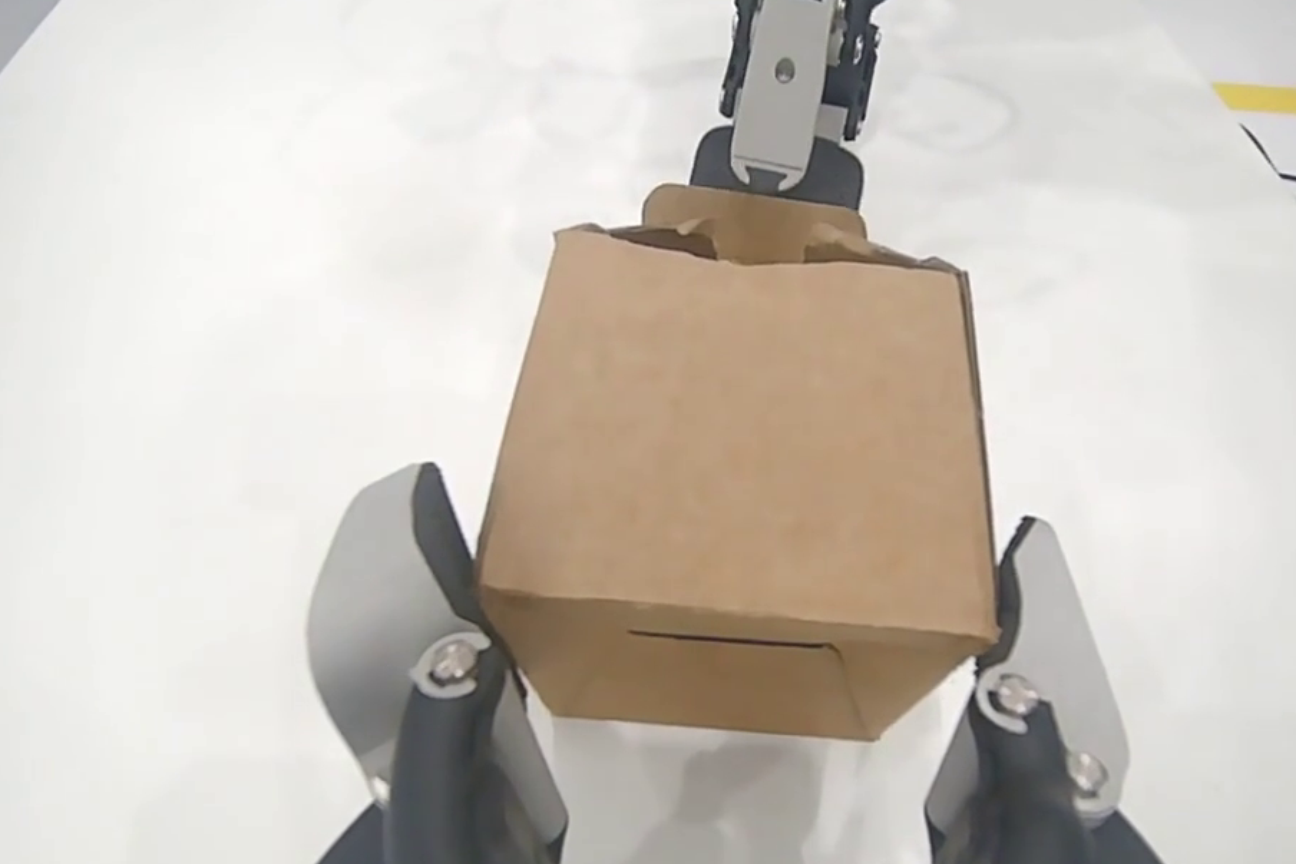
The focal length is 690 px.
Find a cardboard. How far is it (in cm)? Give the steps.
Pixel: (741, 523)
Endpoints: (503, 441), (987, 481)
Size in the image = √((987 - 503)² + (481 - 441)²) = 486 px
Actual size ≈ 7.6 cm
Depth = focal length · actual size / size in the image = 690 · 7.6 / 486 = 10.8 cm
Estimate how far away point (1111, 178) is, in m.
0.297
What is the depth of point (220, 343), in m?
0.215
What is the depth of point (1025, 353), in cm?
23.9
